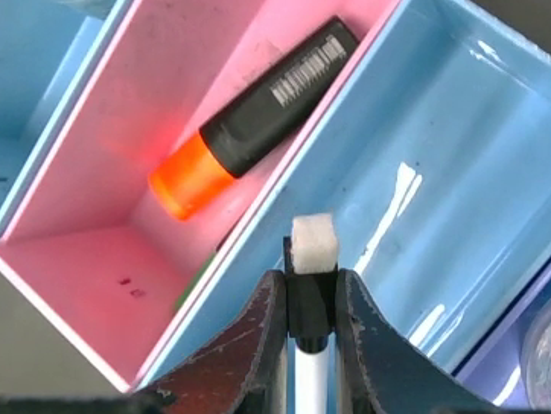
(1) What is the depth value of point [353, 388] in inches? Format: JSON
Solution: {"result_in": 3.2}
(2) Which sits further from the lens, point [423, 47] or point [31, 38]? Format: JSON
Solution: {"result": "point [31, 38]"}
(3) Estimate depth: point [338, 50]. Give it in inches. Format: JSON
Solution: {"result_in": 8.9}
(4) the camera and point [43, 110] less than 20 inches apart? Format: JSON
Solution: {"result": true}
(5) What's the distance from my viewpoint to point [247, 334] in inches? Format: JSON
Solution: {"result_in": 4.0}
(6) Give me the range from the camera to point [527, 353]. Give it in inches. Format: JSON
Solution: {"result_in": 6.9}
